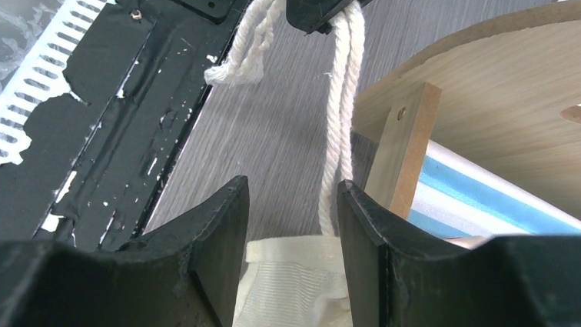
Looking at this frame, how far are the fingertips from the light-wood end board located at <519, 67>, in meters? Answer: I'd put it at 0.135 m.
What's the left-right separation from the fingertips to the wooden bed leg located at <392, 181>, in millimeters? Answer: 60 mm to the right to line up with the wooden bed leg located at <392, 181>.
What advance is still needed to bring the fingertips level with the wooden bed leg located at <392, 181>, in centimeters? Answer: The wooden bed leg located at <392, 181> is 3.0 cm ahead.
